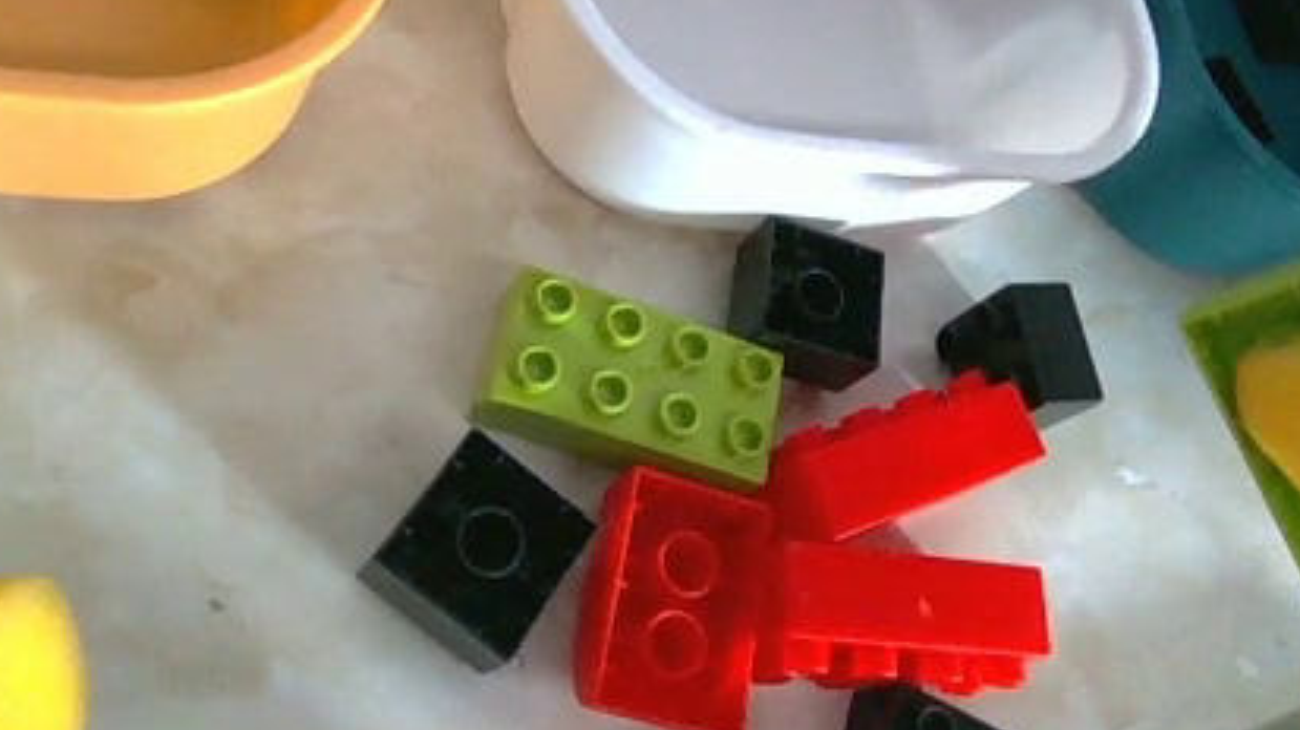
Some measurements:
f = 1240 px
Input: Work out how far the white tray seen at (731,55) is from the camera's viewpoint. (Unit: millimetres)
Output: Around 339 mm.
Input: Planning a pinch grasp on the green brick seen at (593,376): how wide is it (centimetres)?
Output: My estimate is 3.4 cm.
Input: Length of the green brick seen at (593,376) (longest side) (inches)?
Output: Looks like 2.5 in.
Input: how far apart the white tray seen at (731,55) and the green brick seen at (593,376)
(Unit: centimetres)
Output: Straight line: 11.6 cm.
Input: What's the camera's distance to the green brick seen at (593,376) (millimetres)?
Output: 258 mm, roughly.
